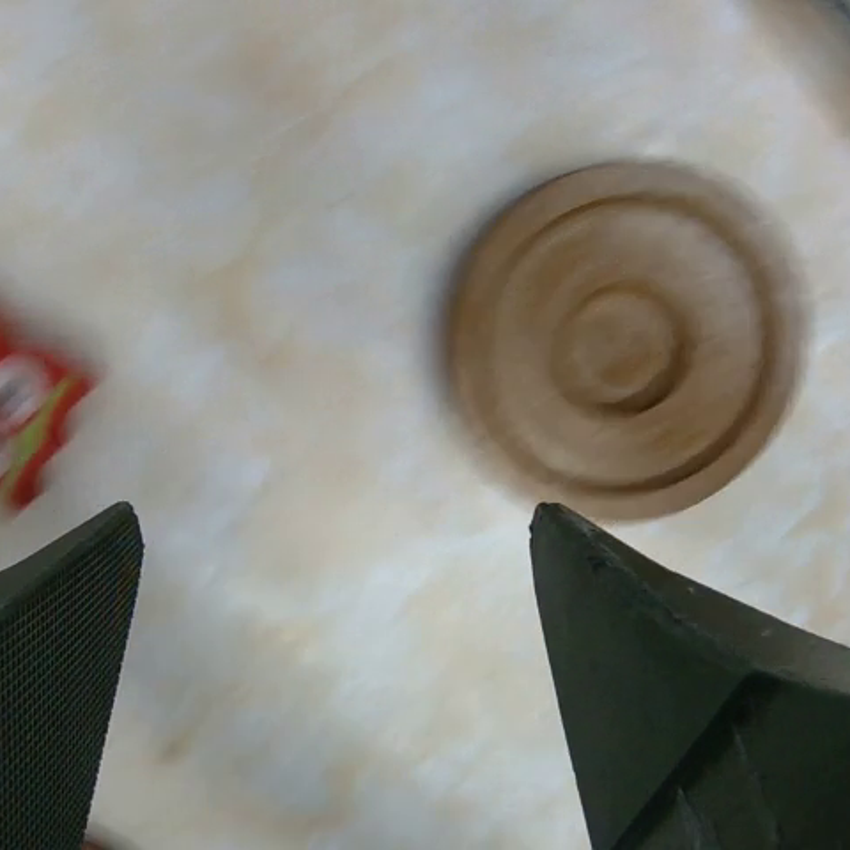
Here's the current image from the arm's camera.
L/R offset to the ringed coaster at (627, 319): right: 89 millimeters
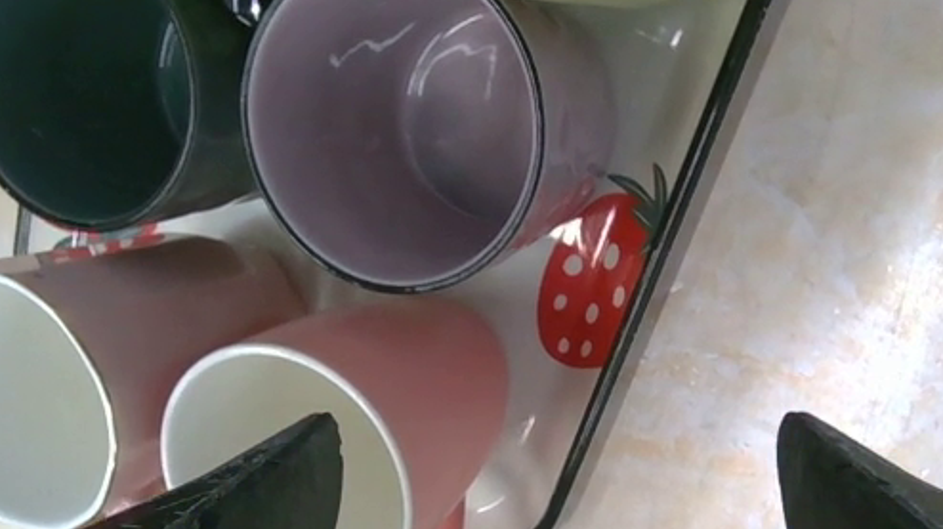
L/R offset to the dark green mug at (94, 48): left: 162 millimeters
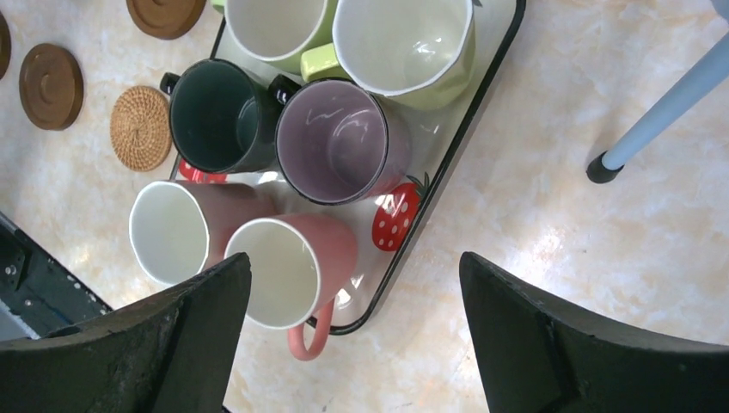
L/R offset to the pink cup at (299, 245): left: 45 millimeters
